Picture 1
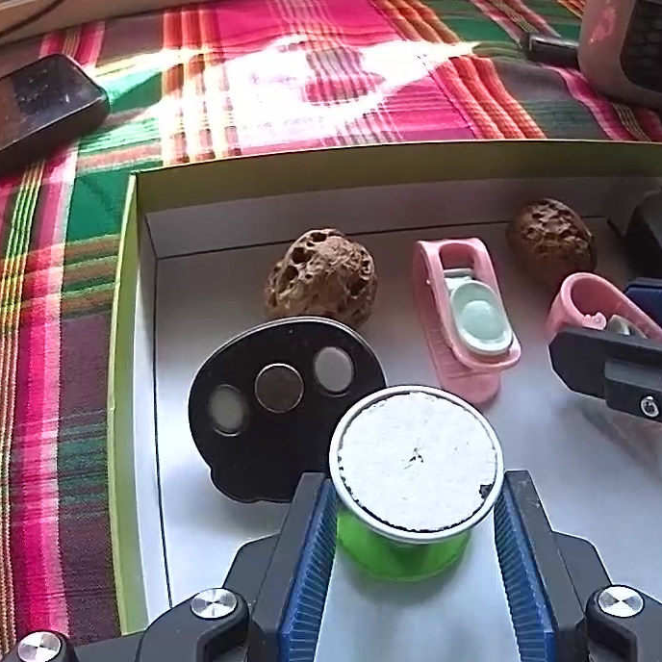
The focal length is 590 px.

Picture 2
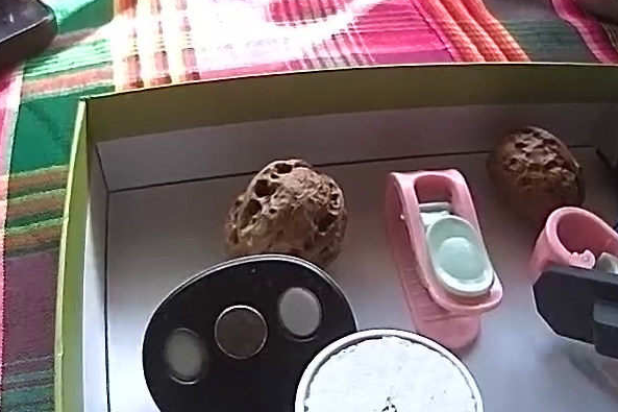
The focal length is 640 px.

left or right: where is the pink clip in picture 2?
right
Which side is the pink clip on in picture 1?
right
